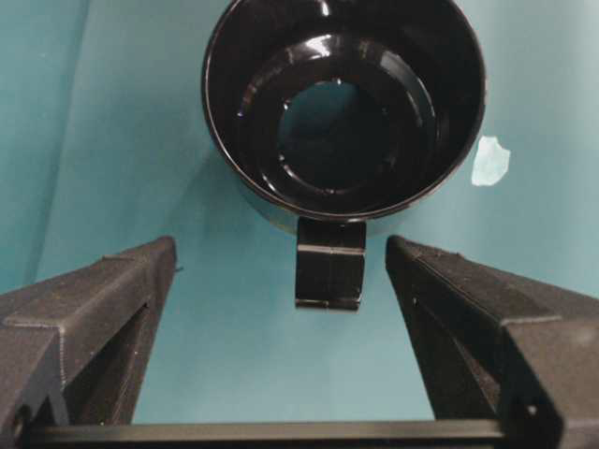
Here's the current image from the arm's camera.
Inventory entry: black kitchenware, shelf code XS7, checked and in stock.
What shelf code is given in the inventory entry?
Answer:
The shelf code is XS7.
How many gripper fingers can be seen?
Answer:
Two fingers
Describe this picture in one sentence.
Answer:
A gripper is positioned over a shiny black cup-like object with a handle, which sits on a blue-green surface.
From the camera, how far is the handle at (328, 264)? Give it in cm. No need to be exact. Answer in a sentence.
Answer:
It's roughly 15 cm from the lens.
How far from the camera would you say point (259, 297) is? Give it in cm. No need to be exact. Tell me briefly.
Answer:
Roughly 21 cm from the viewpoint.
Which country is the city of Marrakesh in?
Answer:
Morocco
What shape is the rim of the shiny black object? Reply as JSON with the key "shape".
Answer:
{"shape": "round"}
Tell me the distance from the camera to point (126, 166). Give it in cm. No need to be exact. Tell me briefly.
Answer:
Maybe 22 cm.
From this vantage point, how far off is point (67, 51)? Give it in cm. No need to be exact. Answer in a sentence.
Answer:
Its depth is about 22 cm.
